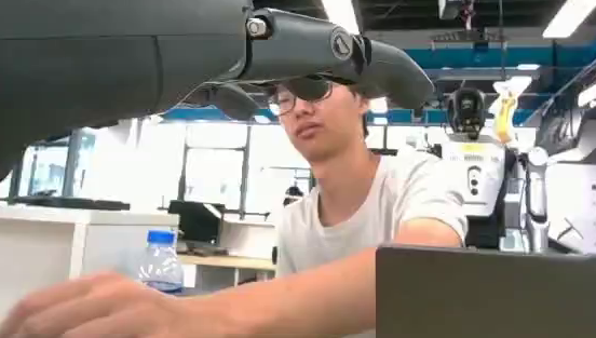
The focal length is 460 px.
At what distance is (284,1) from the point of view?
3.627m

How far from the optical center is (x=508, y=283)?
0.302 meters

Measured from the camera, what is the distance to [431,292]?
31.5 centimetres

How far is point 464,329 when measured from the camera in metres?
0.314

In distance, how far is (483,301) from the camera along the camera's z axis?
30.8 centimetres

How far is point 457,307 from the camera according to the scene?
31.2 cm

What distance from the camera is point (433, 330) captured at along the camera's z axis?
319 millimetres

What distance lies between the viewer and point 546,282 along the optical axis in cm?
29.5

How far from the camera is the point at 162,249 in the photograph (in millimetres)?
559
